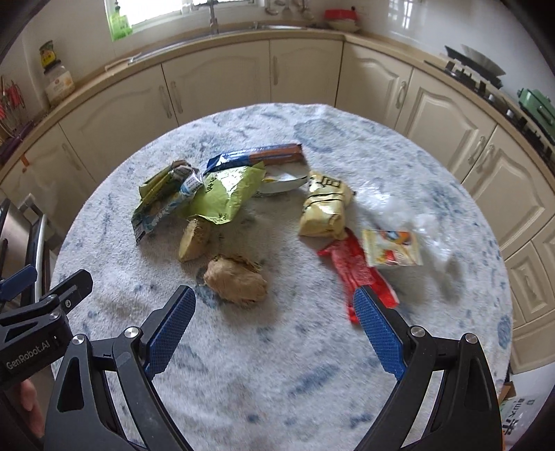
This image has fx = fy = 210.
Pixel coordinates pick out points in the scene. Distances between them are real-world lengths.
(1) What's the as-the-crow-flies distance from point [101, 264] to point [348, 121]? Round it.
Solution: About 37 cm.
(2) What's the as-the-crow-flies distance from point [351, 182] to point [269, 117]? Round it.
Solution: About 16 cm.
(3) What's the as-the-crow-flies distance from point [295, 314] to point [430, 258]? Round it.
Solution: About 12 cm.
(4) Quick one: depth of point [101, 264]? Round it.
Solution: About 16 cm.
